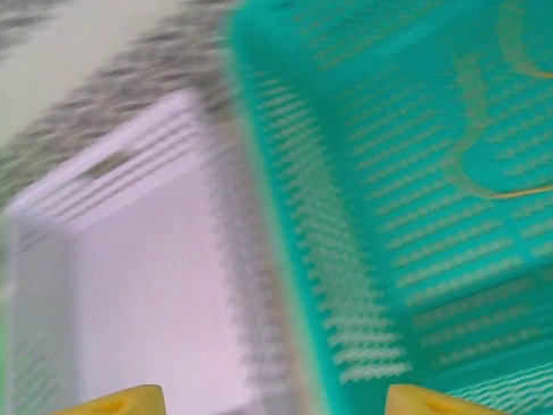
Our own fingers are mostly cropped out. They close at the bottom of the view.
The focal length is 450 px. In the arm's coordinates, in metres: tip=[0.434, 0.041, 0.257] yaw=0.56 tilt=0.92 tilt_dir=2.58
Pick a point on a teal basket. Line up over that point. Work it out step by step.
Teal basket: pixel (437, 110)
Where the gripper would land: (454, 401)
Gap right in the image ≈ 0.018 m (measured parallel to the ground, though from here the point appears left of the landing spot)
Gap up in the image ≈ 0.220 m
Image right, in the arm's axes = (cos(yaw), sin(yaw)) = (cos(0.56), sin(0.56)) = (0.847, 0.531)
Image up, in the arm's axes = (-sin(yaw), cos(yaw)) = (-0.531, 0.847)
Move = gap right × image right + gap up × image up = 0.018 × (0.847, 0.531) + 0.220 × (-0.531, 0.847) = (-0.102, 0.196) m
New position = tip + move = (0.434, 0.041) + (-0.102, 0.196) = (0.332, 0.237) m
Length of the move = √((-0.102)² + 0.196²) = 0.221 m
Lined up already (within 0.02 m)? 0.221 ≥ 0.02, so no
